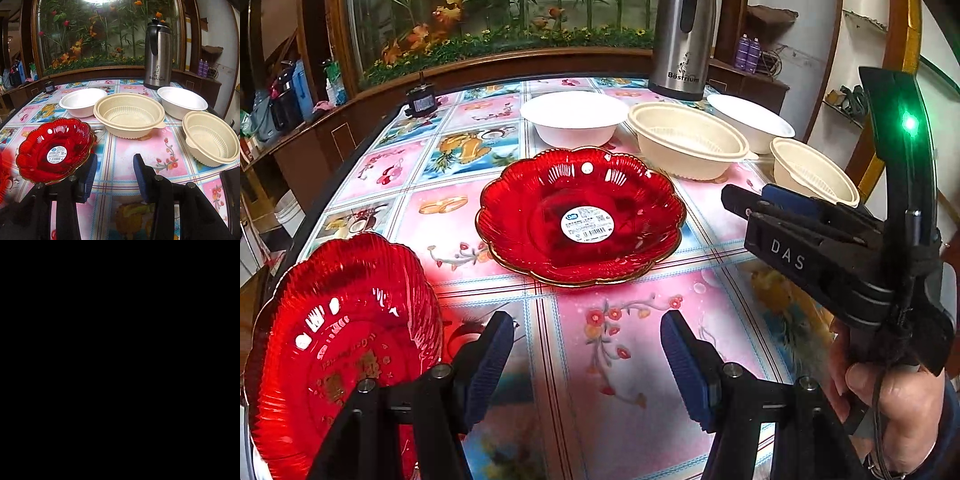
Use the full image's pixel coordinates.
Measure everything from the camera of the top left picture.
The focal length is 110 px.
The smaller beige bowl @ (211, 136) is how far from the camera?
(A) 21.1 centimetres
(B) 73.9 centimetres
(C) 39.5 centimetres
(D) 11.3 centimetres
A
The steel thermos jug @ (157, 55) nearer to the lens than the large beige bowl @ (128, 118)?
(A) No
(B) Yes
A
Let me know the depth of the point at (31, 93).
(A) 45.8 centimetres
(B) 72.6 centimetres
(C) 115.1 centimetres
C
